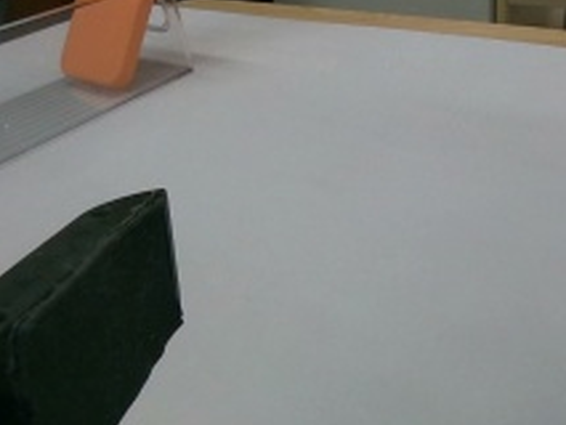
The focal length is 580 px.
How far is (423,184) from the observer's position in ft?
0.907

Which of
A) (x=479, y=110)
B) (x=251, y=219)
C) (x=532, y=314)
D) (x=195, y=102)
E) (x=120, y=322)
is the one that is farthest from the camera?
(x=195, y=102)

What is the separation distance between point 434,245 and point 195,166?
0.151 metres

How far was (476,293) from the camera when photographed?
0.212 metres

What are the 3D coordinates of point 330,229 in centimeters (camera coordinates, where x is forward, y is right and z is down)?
(26.1, 2.2, 0.8)

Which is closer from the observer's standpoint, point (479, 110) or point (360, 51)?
point (479, 110)

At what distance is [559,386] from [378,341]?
6.2 centimetres

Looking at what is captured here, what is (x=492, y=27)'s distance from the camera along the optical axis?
0.486 m

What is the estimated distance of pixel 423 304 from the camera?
21.3 centimetres

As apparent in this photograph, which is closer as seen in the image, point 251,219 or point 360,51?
point 251,219

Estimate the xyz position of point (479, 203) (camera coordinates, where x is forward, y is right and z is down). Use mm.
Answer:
(255, 90, -4)

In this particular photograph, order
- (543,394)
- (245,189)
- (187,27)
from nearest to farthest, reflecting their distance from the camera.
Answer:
1. (543,394)
2. (245,189)
3. (187,27)

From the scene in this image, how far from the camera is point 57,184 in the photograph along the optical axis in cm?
34.2

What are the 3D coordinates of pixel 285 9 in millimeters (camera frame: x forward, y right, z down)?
(594, 4, -210)

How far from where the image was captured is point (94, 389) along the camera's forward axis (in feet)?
0.244

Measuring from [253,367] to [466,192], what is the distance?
128 mm

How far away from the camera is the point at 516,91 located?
33.8 cm

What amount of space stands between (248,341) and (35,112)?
0.795 feet

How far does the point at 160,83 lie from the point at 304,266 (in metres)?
0.247

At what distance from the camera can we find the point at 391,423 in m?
0.177

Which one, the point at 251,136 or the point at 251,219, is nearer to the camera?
the point at 251,219

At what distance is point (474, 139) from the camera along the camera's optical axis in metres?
0.301

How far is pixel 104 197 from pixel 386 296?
16.8 cm
